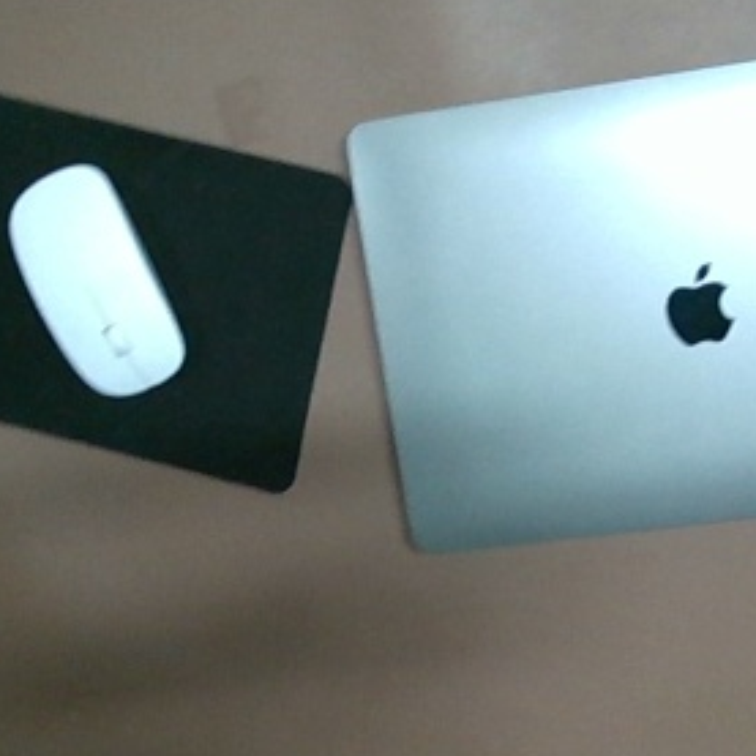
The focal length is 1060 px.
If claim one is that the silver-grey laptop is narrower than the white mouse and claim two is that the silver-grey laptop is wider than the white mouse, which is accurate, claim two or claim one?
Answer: Claim two
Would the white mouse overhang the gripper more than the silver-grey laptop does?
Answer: No
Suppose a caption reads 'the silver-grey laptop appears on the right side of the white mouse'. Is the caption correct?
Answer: Yes
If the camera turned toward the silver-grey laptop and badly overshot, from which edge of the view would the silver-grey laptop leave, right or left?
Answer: Left
